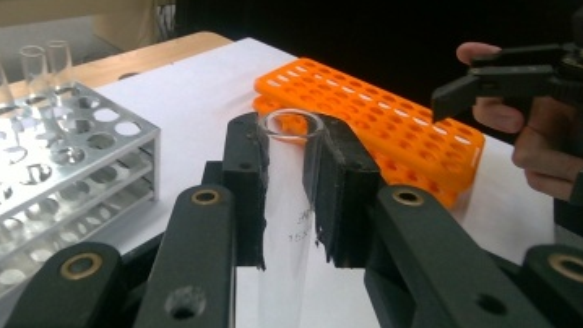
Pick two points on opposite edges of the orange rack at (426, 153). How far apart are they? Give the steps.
Actual size ≈ 23.9 cm
Opposite edges: (257, 81), (474, 173)
Size in pixels = √((474 - 257)² + (173 - 81)²) = 236 px
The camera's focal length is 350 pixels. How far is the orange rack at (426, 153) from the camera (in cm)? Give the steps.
Depth = focal length × actual size / size in pixels = 350 × 23.9 / 236 = 35.4 cm
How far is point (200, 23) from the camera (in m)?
1.541
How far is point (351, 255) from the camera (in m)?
0.085
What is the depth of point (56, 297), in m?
0.052
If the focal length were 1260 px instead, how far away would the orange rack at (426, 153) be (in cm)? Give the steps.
Depth = focal length × actual size / size in pixels = 1260 × 23.9 / 236 = 127.6 cm
